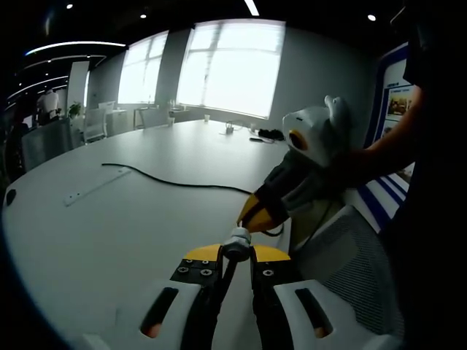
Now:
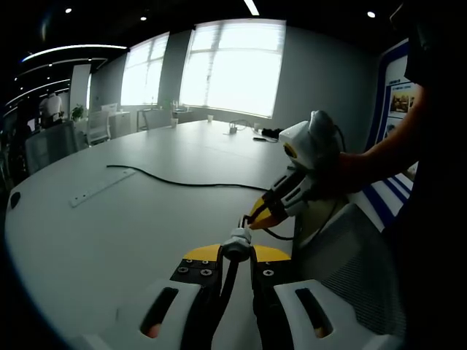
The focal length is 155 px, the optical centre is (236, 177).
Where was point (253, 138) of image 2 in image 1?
[250, 139]
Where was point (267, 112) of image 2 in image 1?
[264, 113]
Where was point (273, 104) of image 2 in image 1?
[270, 105]
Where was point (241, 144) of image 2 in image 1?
[238, 144]
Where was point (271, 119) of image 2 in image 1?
[267, 120]
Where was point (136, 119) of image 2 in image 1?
[133, 117]
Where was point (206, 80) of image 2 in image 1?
[204, 79]
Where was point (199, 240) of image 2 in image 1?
[195, 241]
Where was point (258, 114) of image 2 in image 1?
[255, 114]
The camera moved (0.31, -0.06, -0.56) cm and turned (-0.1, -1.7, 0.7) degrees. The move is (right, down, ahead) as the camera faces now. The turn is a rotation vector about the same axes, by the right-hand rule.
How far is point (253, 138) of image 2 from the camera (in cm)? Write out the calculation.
Same point in image 1: (250, 139)
Lens distortion: small
Corrected for the turn = (250, 139) rotated by (0.1, 1.7, -0.7) degrees = (254, 138)
Shift in x = 254 - 253 = 1 px, too small to triangulate
Depth by eye ≈ 130.9 cm
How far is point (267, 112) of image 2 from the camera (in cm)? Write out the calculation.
Same point in image 1: (264, 113)
Lens distortion: too large to triangulate
Depth by eye ≈ 234.9 cm
